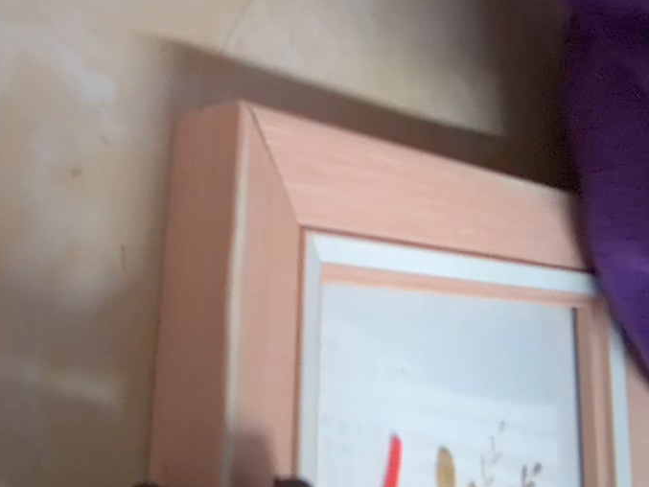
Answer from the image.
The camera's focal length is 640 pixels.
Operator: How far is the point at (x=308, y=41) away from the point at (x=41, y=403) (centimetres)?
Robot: 8.1 cm
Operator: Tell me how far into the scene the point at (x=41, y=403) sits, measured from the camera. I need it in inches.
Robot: 3.6 in
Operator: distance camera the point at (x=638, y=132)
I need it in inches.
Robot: 5.9 in
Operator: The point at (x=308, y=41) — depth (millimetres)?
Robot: 129 mm
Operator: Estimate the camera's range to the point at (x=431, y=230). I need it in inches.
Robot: 5.2 in
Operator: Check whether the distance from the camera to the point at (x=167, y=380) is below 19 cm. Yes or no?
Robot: yes
